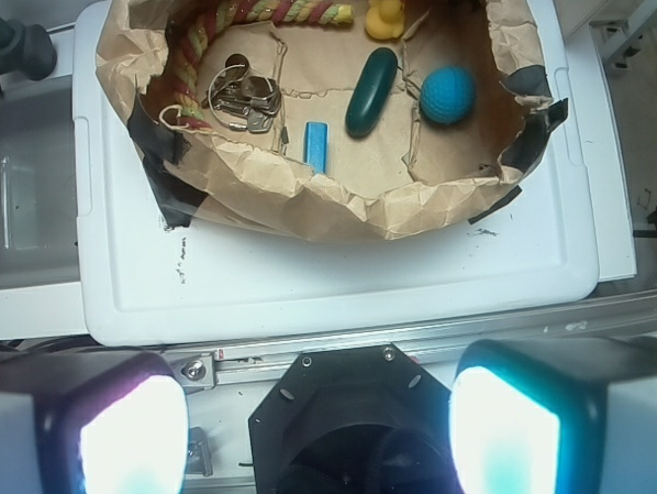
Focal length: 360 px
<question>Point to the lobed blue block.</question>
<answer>Not in view.</answer>
<question>Roughly how far is the point at (224,88) from the point at (529,262) in the actual scene? Roughly is fine.</question>
<answer>Approximately 284 millimeters.</answer>
<question>How far away from the viewer does the blue block sit? Roughly is fine.</question>
<answer>Approximately 280 millimeters.</answer>
